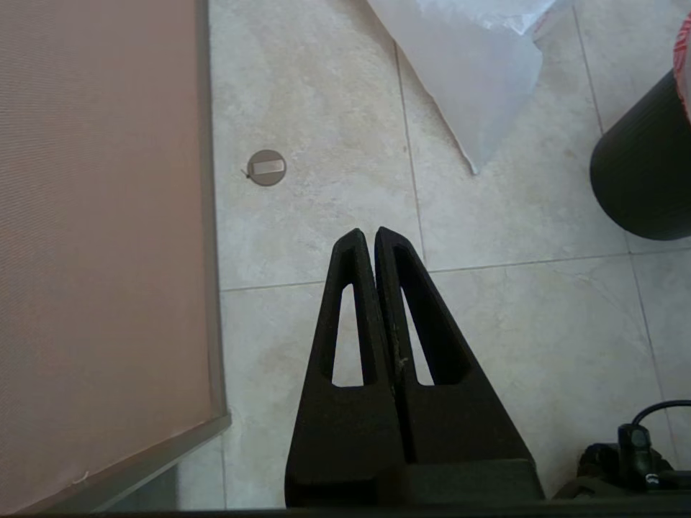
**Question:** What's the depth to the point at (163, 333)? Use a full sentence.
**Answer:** From the lens, the point at (163, 333) is about 45.2 cm away.

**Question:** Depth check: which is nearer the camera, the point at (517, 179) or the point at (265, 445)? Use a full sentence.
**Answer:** Comparing the point at (517, 179) and the point at (265, 445), the smaller distance from the camera belongs to the point at (265, 445).

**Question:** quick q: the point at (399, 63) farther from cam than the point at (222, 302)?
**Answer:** yep

